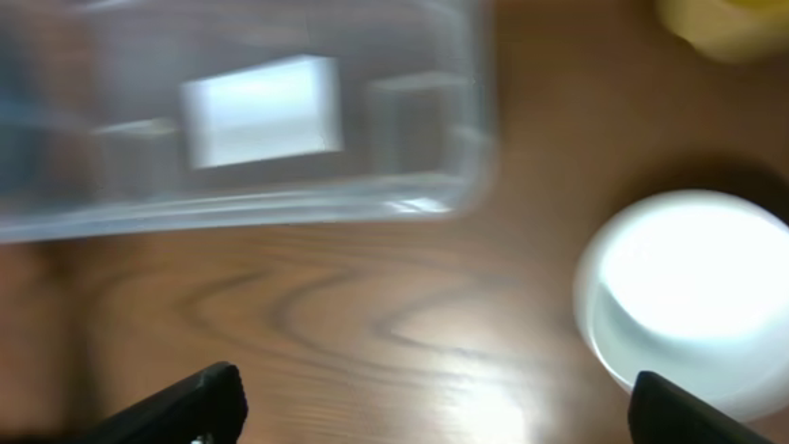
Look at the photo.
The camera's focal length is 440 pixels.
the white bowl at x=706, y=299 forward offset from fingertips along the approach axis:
16.8 cm
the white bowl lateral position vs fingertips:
right by 17.5 cm
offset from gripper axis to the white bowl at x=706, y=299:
right by 17.5 cm and down by 7.7 cm
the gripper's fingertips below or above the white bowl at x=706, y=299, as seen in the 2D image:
below
